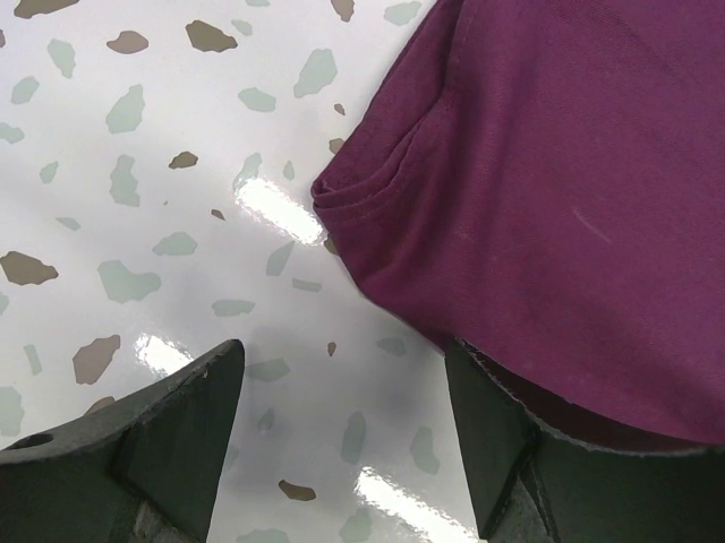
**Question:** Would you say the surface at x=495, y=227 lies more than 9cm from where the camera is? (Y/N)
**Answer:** Y

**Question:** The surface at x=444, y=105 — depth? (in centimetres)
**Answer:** I'd estimate 16.1cm.

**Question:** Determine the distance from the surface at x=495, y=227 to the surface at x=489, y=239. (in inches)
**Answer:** About 0.2in, straight-line.

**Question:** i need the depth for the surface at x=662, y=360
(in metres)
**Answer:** I'd estimate 0.167m.

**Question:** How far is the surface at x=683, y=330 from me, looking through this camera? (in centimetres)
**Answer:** The camera is 16.9cm from the surface at x=683, y=330.

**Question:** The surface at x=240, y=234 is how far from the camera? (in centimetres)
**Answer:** Depth: 16.1cm.

